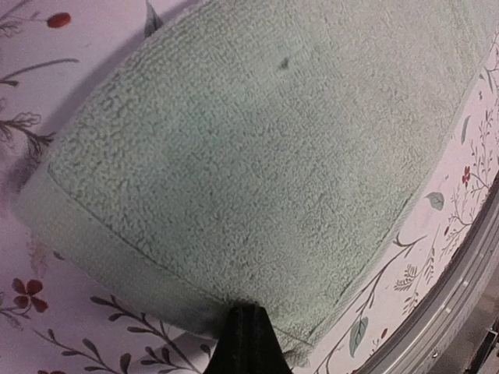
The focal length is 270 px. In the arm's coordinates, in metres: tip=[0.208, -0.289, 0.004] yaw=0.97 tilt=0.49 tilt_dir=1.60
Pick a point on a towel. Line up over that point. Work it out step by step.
Towel: at (248, 161)
Where the gripper would land: (247, 317)
Gap right in the picture ≈ 0.000 m
Gap up in the picture ≈ 0.060 m
Picture right, in the arm's axes = (cos(yaw), sin(yaw)) = (cos(0.97), sin(0.97)) = (0.565, 0.825)
Picture up, in the arm's axes = (-sin(yaw), cos(yaw)) = (-0.825, 0.565)
Move = gap right × picture right + gap up × picture up = 0.000 × (0.565, 0.825) + 0.060 × (-0.825, 0.565) = (-0.049, 0.034) m
Target = tip + move = (0.208, -0.289) + (-0.049, 0.034) = (0.159, -0.255) m
Distance to move = √((-0.049)² + 0.034²) = 0.060 m
Lined up already (within 0.02 m)? 0.060 ≥ 0.02, so no
